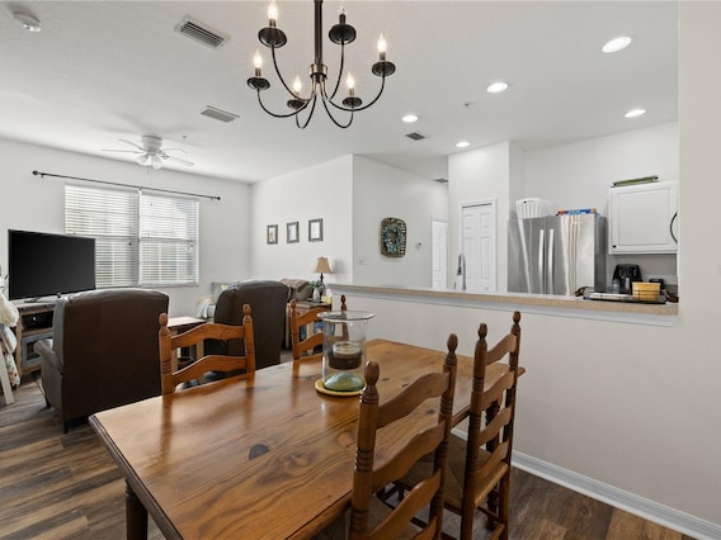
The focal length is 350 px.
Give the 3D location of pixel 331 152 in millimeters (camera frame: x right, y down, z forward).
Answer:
(-414, -1693, 5070)

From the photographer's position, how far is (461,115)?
3735 millimetres

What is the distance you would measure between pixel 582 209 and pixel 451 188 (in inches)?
65.7

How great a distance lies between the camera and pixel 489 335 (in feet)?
7.75

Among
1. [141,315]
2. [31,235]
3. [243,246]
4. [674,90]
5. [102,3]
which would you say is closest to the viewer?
[102,3]

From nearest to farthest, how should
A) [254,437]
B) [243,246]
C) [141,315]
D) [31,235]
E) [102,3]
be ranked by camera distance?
[254,437], [102,3], [141,315], [31,235], [243,246]

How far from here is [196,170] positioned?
6.00 m

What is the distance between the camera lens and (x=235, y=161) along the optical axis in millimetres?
5459

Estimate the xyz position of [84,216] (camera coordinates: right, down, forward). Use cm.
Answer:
(-407, -80, 515)

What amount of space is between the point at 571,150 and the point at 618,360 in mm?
3639

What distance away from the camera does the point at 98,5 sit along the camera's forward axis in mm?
2117

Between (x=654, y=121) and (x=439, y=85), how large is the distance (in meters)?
2.67

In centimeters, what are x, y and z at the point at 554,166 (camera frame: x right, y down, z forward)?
(258, -138, 473)

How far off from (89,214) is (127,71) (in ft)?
10.7

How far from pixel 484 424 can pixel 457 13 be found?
260 cm

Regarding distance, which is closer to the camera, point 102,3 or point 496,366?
point 496,366

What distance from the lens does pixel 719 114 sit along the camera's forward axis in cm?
162

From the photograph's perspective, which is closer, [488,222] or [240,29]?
[240,29]

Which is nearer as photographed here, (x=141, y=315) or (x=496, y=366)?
(x=496, y=366)

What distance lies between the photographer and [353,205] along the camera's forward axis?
5128 mm

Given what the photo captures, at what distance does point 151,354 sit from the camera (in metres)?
2.79

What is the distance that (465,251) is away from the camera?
16.4ft

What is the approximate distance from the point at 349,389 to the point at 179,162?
538 centimetres
